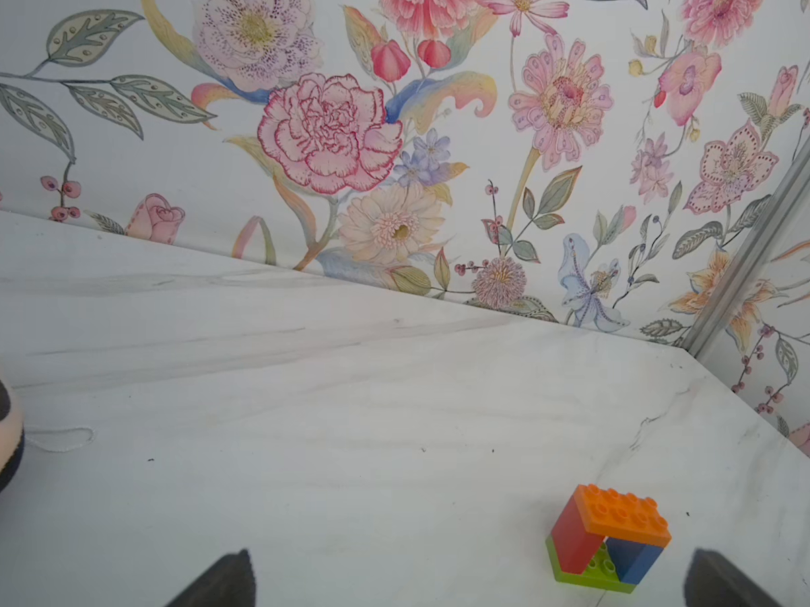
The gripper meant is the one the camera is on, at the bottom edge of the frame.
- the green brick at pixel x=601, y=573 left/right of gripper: Right.
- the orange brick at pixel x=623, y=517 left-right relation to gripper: Right.
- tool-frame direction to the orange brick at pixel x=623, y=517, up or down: Down.
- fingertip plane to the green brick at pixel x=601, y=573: 15.2 cm.
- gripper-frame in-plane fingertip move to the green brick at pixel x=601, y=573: 9.3 cm to the right; 20.9 cm down.
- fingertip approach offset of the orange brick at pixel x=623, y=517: 15.6 cm.
